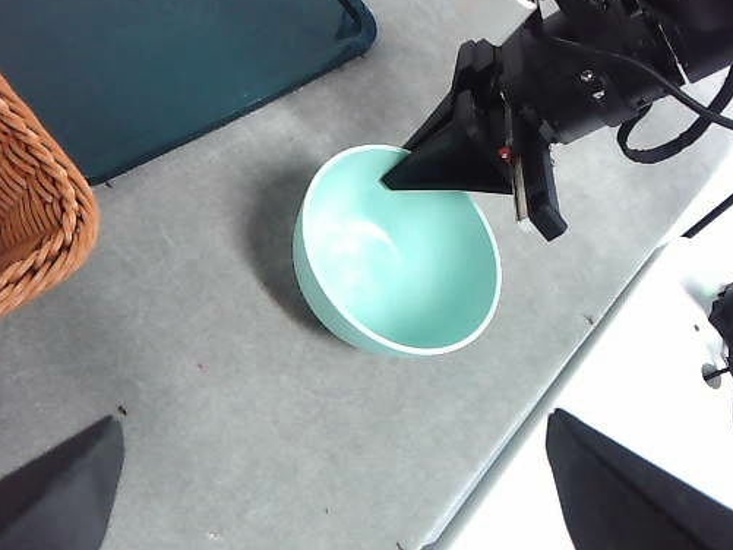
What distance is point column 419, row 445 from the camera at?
~37.5 centimeters.
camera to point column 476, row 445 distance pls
~39.3 centimeters.
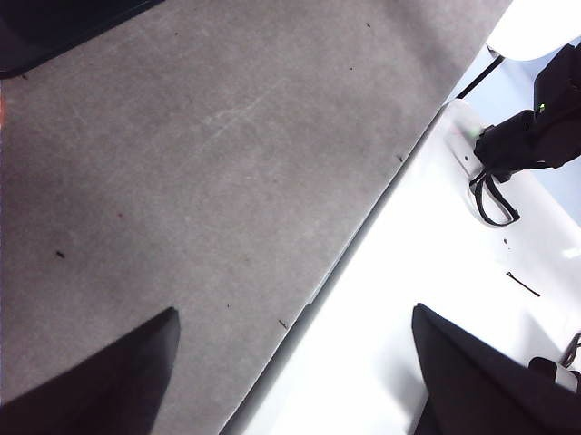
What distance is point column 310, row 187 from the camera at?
~36.1 centimeters.
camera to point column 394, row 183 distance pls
~41.7 centimeters.
